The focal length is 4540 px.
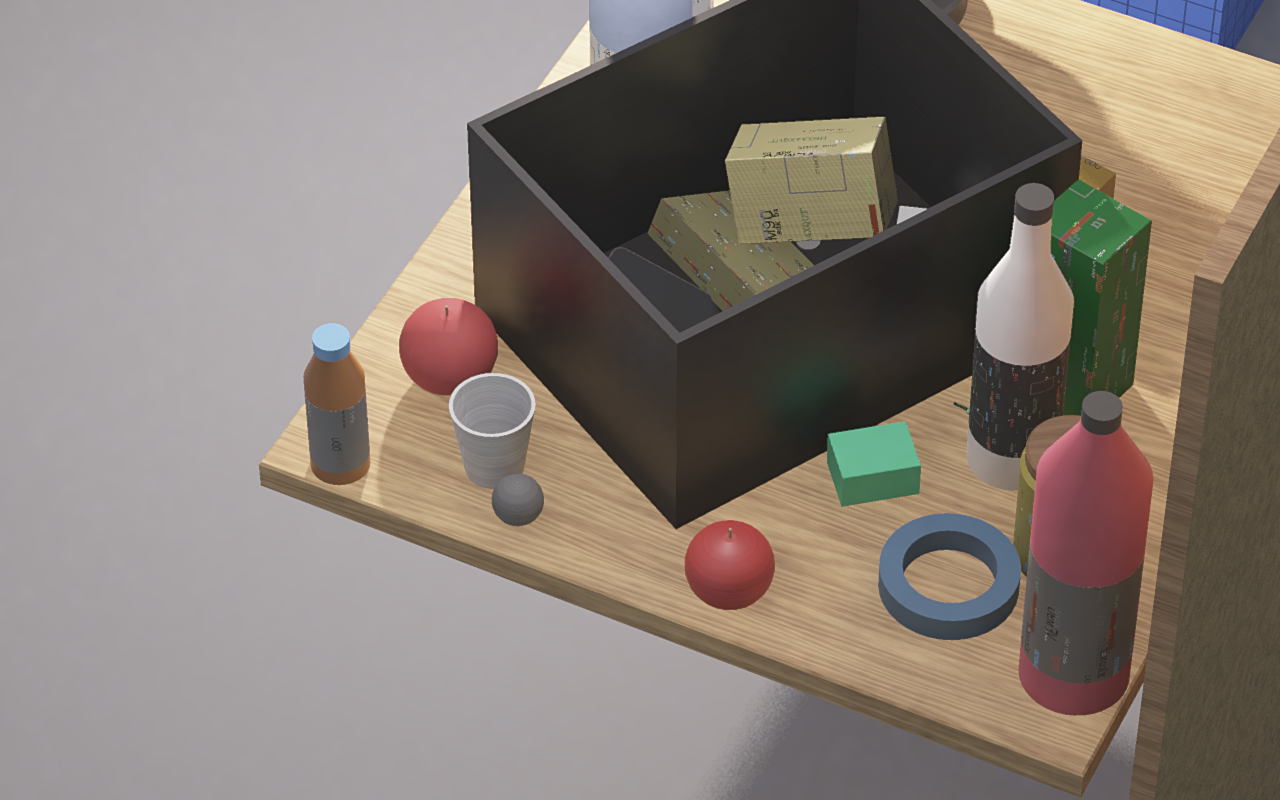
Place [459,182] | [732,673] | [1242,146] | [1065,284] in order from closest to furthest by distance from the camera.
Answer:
[1065,284] → [1242,146] → [732,673] → [459,182]

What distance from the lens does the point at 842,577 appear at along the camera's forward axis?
143.97 inches

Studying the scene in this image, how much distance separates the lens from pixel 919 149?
12.831 feet

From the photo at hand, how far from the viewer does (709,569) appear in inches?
141.35

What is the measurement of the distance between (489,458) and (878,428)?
0.320 m

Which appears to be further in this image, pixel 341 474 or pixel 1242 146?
pixel 1242 146

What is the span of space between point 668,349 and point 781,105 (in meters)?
0.438

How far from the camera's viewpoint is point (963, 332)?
375.8 cm

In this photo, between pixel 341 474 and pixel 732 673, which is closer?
pixel 341 474

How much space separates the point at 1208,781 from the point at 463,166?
154.1 centimetres

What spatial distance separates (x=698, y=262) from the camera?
381.6cm

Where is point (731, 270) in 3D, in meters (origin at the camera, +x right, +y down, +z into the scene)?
(0.076, -0.108, 3.785)

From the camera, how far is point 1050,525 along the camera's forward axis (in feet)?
11.211

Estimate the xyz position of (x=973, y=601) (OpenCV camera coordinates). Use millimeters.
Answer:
(265, 160, 3608)

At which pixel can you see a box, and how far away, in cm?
[811,180], 378.0 cm

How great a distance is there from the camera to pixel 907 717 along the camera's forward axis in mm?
3572

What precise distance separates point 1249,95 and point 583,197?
2.068 feet

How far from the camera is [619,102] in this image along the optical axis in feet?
12.415
